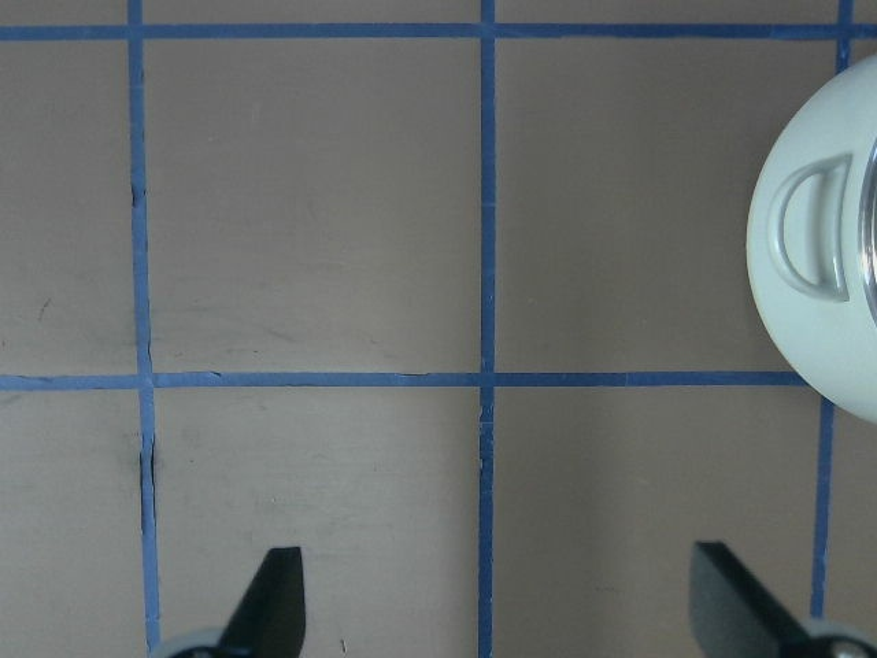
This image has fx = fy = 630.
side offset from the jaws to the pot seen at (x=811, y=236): 0.18 m right.
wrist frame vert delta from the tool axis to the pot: 0.09 m up.
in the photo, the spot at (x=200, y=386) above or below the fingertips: Above.
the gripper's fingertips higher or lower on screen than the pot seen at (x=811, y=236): Lower.
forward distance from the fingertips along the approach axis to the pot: 0.17 m.
